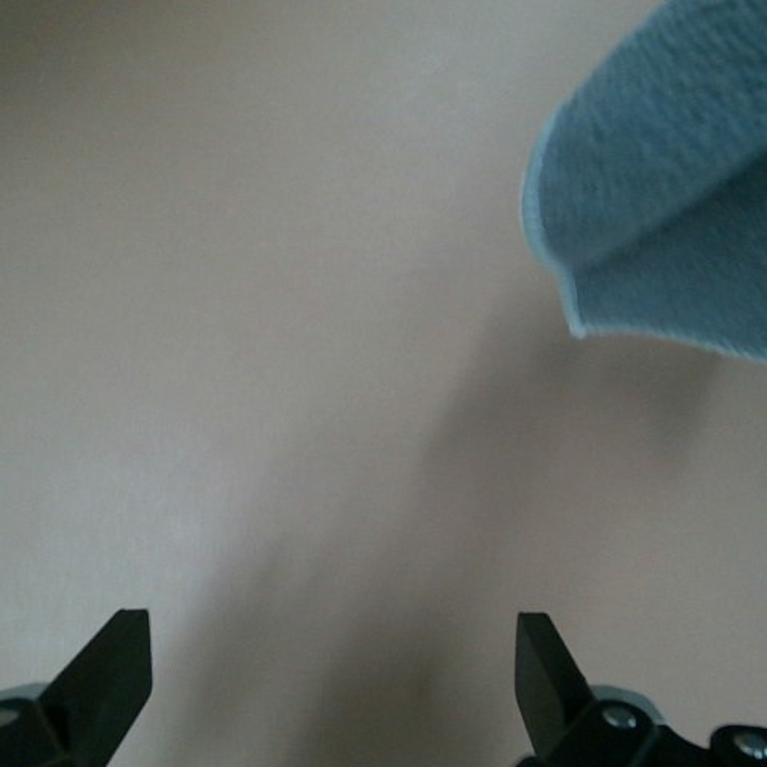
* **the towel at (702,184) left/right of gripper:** Right.
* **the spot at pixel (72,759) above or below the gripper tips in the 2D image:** Below.
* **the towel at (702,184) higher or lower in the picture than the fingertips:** Higher.
